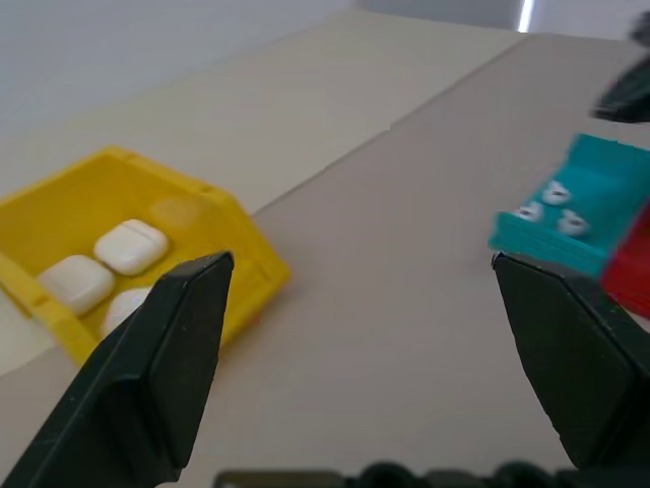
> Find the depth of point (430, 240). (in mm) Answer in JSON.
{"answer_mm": 296}
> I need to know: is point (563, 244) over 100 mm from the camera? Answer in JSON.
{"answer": true}
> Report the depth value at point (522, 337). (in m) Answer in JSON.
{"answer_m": 0.086}
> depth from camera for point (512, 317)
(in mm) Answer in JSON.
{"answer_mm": 90}
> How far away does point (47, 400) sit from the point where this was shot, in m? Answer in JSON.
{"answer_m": 0.217}
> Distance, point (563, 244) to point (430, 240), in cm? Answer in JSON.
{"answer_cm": 8.7}
